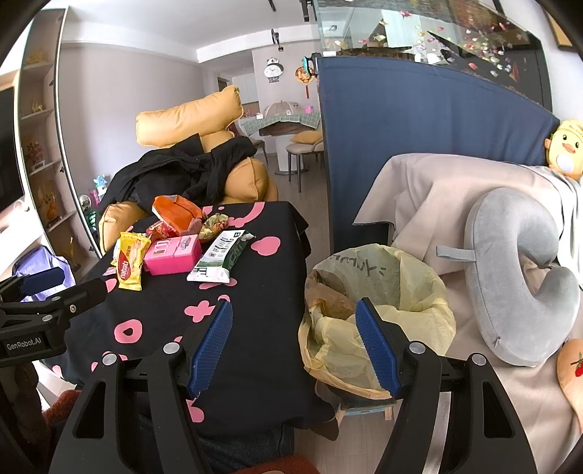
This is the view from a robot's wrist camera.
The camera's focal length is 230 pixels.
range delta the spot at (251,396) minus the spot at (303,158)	-297.8 cm
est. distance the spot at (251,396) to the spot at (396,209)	44.4 cm
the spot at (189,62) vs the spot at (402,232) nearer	the spot at (402,232)
